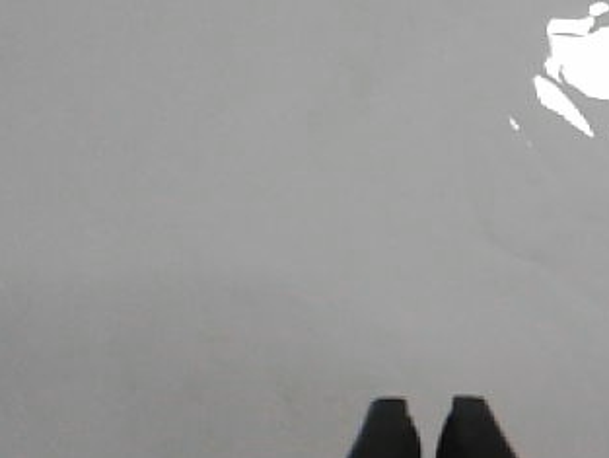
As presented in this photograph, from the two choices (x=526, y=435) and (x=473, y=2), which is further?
(x=473, y=2)

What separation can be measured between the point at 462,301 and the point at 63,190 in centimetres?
8.5

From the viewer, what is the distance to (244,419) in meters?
0.190

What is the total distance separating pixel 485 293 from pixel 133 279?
0.233ft

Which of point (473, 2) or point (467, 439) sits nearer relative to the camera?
point (467, 439)

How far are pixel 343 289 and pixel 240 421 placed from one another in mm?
32

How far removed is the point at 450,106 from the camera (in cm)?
20.3

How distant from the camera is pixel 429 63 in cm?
20.6

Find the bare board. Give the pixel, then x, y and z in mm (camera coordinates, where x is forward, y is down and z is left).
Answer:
(199, 115), at (208, -24, 22)

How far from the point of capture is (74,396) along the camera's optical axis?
7.67 inches

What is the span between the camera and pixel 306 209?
20.0cm

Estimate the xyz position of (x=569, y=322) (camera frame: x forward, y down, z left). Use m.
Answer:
(0.188, 0.019, -0.053)

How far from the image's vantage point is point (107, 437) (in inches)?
7.56

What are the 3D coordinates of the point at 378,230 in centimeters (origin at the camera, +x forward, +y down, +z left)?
(19.7, 0.0, -1.5)

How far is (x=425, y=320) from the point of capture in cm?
19.2

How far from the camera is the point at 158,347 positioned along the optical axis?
196 mm

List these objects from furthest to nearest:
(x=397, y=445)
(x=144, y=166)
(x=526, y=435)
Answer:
(x=144, y=166)
(x=526, y=435)
(x=397, y=445)

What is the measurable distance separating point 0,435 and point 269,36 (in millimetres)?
96
